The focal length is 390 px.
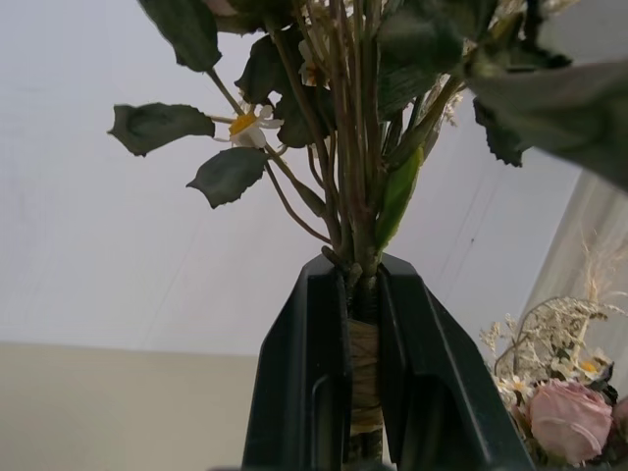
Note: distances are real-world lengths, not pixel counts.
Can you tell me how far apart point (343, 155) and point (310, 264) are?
0.081ft

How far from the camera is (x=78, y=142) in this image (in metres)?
0.455

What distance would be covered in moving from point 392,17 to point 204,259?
58.8cm

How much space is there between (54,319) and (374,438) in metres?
0.544

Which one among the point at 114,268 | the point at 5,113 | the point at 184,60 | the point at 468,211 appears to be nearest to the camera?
the point at 184,60

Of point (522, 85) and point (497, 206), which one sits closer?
point (522, 85)

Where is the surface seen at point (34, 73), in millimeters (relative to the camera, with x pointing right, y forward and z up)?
(-298, 407, 175)

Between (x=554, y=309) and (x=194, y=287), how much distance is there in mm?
513

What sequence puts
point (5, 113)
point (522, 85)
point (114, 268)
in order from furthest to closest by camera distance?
point (114, 268)
point (5, 113)
point (522, 85)

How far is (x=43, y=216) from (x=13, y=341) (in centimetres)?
16.2

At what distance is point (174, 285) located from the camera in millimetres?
602

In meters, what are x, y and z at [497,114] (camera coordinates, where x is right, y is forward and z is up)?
(0.036, 0.075, 0.024)

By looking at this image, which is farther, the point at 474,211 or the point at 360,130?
the point at 474,211

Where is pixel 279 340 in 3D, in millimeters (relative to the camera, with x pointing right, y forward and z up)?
(-6, 67, -18)

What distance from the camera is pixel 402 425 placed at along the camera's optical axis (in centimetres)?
6.7

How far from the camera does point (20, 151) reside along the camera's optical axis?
1.374 feet

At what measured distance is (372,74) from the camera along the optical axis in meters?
0.078

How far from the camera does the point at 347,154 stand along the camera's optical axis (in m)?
0.082

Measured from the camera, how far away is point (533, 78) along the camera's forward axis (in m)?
0.066

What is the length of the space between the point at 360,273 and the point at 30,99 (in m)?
0.480

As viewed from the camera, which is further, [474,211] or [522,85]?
[474,211]

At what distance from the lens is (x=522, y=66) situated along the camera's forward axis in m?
0.072

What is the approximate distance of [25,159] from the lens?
424 millimetres
